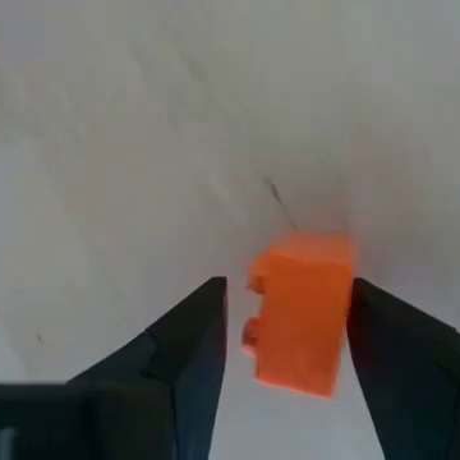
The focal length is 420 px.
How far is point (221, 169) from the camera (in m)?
0.13
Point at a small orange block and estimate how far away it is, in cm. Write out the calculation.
Pixel: (302, 325)
Opposite edges: (260, 308), (345, 318)
Apparent size = √((345 - 260)² + (318 - 308)²) = 86 px
Actual size ≈ 2.0 cm
Depth = focal length · actual size / apparent size = 420 · 2.0 / 86 = 9.8 cm
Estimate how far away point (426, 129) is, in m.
0.11
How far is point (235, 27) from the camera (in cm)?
12.0
